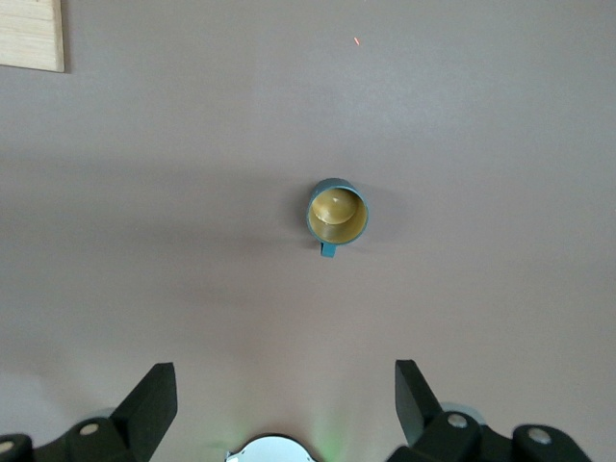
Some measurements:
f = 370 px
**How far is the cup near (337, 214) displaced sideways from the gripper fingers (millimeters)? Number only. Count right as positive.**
56

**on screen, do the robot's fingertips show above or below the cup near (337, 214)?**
below

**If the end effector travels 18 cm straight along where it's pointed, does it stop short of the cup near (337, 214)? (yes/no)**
yes

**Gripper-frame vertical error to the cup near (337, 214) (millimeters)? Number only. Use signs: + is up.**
40

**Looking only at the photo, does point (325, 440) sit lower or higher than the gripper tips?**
lower

